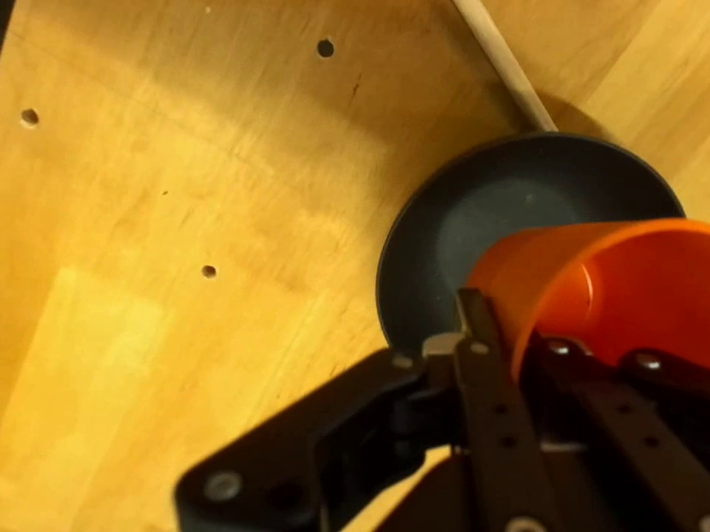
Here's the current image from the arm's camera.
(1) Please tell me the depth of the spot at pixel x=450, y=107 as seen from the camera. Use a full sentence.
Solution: The distance between the camera and the spot at pixel x=450, y=107 comes out to 314 mm.
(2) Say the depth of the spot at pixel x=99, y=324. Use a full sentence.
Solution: From the lens, the spot at pixel x=99, y=324 is about 386 mm away.
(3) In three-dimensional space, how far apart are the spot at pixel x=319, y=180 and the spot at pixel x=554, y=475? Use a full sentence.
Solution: The distance separating the spot at pixel x=319, y=180 and the spot at pixel x=554, y=475 is roughly 269 mm.
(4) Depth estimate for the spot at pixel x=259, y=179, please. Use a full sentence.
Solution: From the viewpoint of this photo, the spot at pixel x=259, y=179 is 337 mm away.
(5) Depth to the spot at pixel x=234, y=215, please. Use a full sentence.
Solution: From the viewpoint of this photo, the spot at pixel x=234, y=215 is 348 mm away.
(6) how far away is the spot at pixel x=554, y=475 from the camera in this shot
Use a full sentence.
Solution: Measured from the camera, the spot at pixel x=554, y=475 is 87 mm away.
